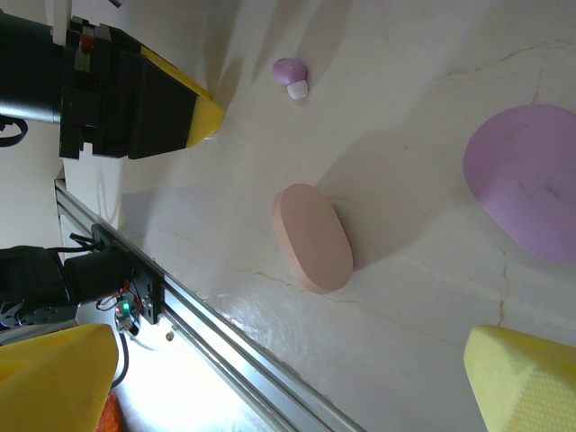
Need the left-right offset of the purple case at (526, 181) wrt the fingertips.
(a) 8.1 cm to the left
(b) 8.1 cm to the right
b
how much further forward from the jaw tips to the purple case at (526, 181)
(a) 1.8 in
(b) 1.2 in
a
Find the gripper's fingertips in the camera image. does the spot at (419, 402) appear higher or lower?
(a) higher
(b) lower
b
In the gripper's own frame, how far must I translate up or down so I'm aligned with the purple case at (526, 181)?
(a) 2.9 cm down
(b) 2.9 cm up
b
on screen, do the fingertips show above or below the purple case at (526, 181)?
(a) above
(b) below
b
